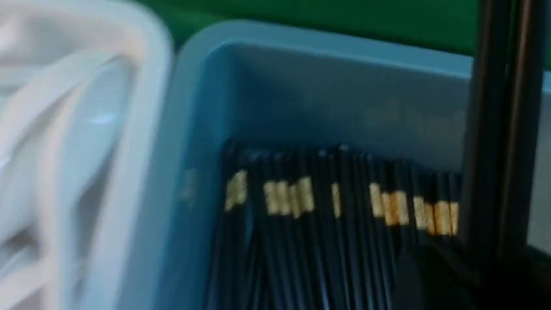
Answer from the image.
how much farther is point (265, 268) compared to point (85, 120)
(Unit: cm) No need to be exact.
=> Approximately 8 cm.
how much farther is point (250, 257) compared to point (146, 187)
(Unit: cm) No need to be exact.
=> Approximately 8 cm.
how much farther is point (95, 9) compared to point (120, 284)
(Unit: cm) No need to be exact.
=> Approximately 4 cm.
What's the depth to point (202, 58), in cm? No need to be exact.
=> About 28 cm from the camera.
